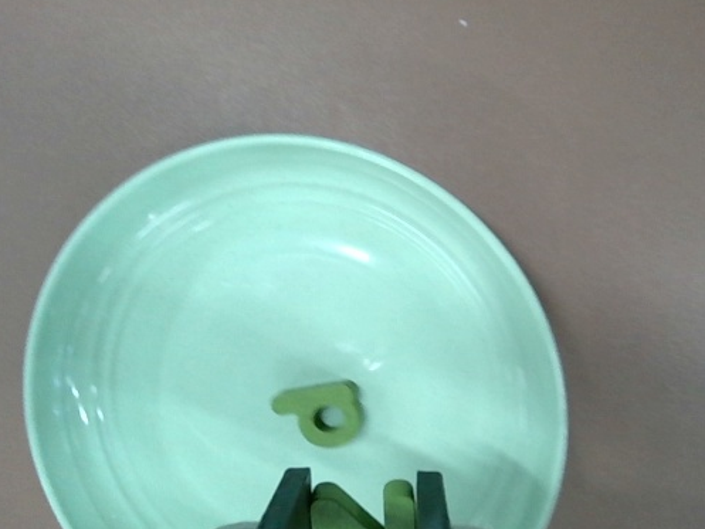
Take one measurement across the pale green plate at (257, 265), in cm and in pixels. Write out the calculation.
True size ≈ 19.0 cm
Opposite edges: (27, 347), (553, 346)
Size in the image = √((553 − 27)² + (347 − 346)²) = 526 px
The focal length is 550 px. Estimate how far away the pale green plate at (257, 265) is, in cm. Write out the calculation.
Distance from the camera = focal length × true size ÷ size in the image = 550 × 19.0 ÷ 526 = 19.9 cm
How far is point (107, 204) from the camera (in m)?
0.193
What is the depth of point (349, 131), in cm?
20.5
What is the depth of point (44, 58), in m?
0.215
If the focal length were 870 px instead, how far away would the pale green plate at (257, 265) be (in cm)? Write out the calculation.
Distance from the camera = focal length × true size ÷ size in the image = 870 × 19.0 ÷ 526 = 31.4 cm
